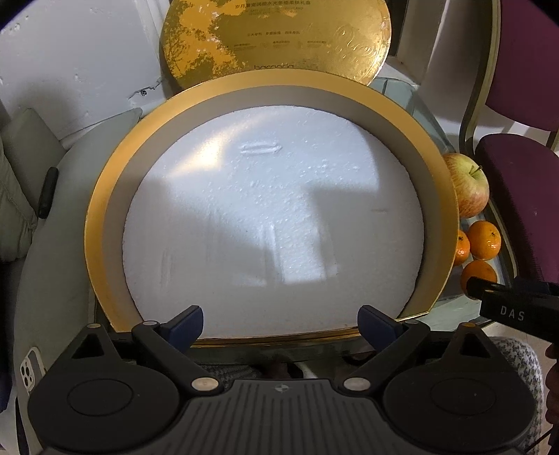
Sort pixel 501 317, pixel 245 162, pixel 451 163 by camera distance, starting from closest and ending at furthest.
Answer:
1. pixel 501 317
2. pixel 451 163
3. pixel 245 162

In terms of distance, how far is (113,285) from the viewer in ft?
0.712

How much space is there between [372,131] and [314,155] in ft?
0.303

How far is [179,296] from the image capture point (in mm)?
241

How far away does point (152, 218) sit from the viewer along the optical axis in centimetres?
28.2

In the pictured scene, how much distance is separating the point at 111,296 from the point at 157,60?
422 millimetres

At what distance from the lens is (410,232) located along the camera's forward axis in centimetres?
25.6

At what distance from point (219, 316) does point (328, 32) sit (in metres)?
0.410

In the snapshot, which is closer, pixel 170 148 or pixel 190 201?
pixel 190 201

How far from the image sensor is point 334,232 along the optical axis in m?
0.261

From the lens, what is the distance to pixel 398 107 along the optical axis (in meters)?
0.248

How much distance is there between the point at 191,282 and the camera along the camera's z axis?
247 millimetres

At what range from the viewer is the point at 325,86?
0.300m

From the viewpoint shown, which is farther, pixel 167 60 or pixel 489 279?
pixel 167 60

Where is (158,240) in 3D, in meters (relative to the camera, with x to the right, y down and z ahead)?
(-0.139, -0.006, 0.269)

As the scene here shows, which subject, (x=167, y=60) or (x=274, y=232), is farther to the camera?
(x=167, y=60)

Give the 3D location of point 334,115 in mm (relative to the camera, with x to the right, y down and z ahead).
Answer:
(74, -183, 332)

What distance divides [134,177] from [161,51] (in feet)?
0.887

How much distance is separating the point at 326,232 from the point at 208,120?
0.796ft

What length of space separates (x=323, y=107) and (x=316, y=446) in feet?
1.237

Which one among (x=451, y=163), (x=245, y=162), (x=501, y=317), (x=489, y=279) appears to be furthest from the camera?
(x=245, y=162)

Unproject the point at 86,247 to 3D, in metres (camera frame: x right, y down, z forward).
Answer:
(-0.183, 0.002, 0.192)

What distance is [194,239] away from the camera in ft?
0.874
